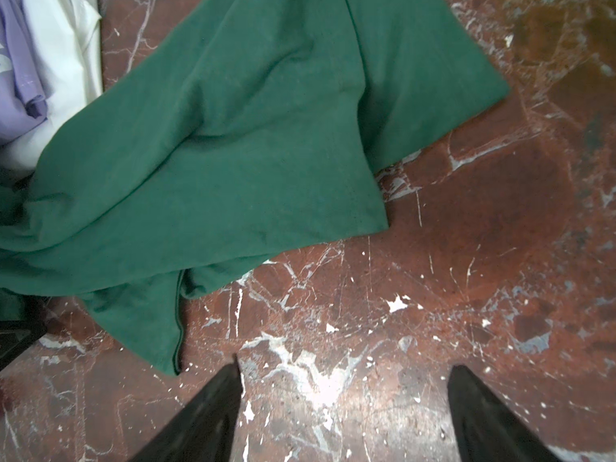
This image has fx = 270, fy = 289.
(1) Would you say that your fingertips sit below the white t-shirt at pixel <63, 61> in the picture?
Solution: Yes.
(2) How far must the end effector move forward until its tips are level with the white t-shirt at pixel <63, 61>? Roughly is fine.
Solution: About 27 centimeters along the axis.
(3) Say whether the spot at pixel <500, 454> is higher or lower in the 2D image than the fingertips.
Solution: In the 2D image, the spot at pixel <500, 454> appears lower than the fingertips.
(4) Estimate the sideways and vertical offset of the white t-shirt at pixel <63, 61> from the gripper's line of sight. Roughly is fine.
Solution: Approximately 29 centimeters left and 10 centimeters up.
